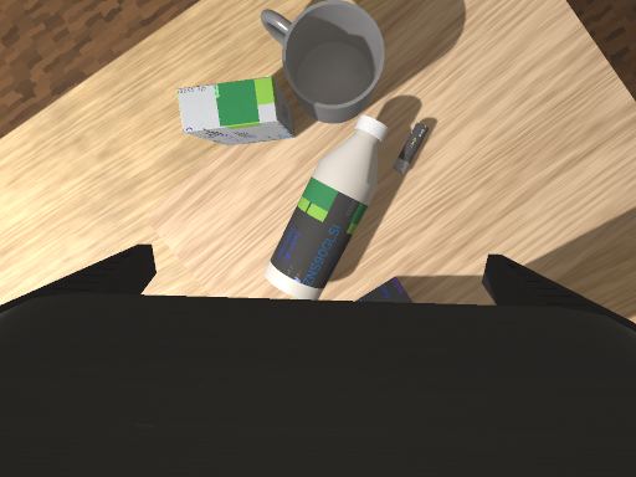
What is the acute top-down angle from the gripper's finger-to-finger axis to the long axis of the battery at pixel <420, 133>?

65°

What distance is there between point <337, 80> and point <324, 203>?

13.3 centimeters

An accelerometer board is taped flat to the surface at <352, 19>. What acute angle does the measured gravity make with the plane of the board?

0°

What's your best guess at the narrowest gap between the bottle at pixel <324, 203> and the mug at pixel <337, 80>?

0.5 centimeters

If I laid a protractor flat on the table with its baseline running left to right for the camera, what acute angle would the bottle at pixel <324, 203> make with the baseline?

63°

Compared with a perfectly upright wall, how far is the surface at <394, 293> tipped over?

27°

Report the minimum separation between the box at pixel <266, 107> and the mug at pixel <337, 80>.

0.9 centimeters

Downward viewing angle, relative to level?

81°

